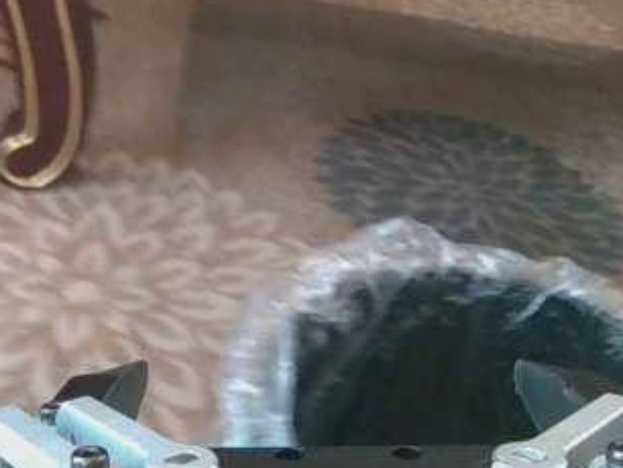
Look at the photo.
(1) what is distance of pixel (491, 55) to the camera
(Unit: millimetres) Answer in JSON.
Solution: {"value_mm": 1318}
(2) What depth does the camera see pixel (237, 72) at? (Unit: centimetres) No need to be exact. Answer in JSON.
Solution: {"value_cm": 109}
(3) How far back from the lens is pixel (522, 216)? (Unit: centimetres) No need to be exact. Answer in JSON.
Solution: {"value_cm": 94}
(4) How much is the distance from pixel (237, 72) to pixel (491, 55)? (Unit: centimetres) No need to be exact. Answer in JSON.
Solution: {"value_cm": 47}
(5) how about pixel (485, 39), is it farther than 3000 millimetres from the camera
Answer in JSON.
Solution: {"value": false}
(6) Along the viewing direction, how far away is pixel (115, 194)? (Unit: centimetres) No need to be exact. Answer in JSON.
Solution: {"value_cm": 82}
